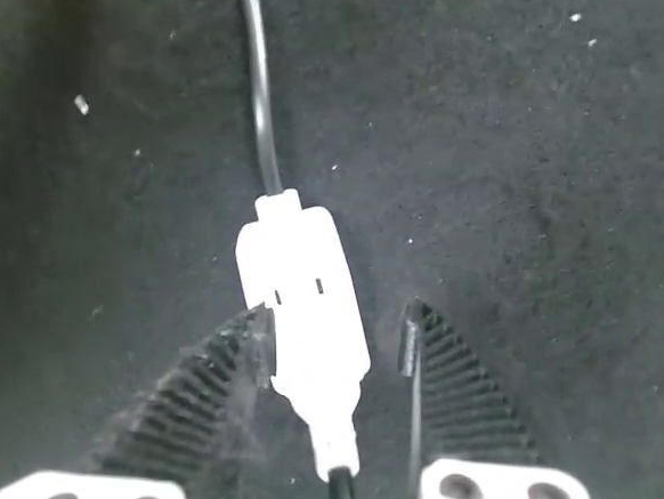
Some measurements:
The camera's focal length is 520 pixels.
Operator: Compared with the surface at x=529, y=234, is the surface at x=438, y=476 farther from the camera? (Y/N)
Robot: N
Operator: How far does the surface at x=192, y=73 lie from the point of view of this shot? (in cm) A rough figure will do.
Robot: 14 cm
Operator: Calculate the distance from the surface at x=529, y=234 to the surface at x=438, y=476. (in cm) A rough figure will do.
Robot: 11 cm
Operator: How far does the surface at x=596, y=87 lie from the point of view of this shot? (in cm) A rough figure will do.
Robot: 16 cm
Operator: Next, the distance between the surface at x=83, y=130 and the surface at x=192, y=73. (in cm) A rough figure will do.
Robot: 3 cm
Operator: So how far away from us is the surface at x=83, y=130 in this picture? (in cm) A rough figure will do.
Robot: 14 cm
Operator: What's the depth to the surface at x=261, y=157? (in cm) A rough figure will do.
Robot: 15 cm
